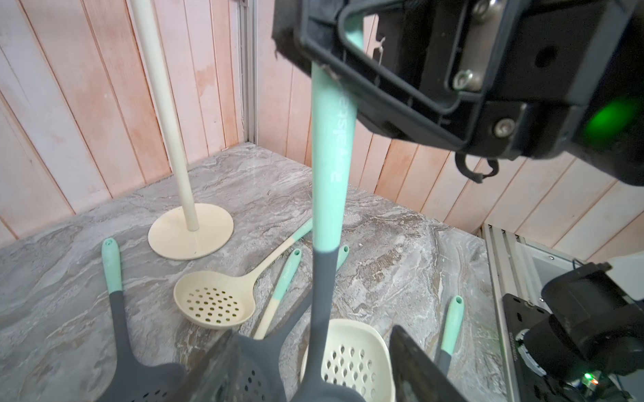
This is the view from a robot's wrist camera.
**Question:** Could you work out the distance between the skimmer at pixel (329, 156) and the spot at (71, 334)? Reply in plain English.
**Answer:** The spot at (71, 334) lies at a distance from the skimmer at pixel (329, 156) of about 38.0 centimeters.

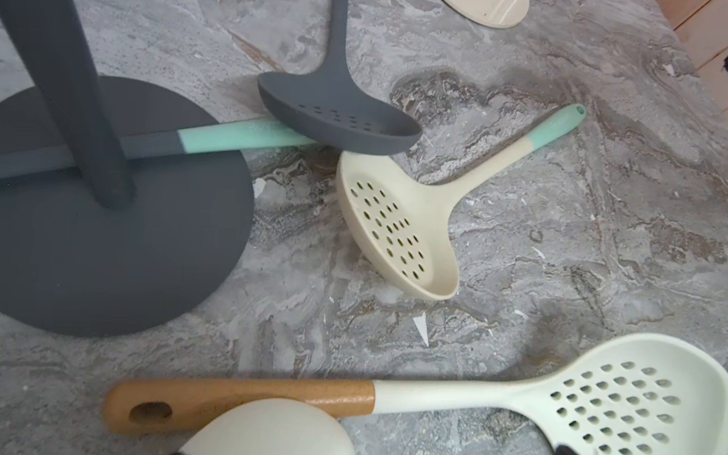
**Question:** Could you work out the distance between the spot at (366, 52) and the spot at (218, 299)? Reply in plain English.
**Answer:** The spot at (218, 299) lies at a distance from the spot at (366, 52) of about 21.0 centimeters.

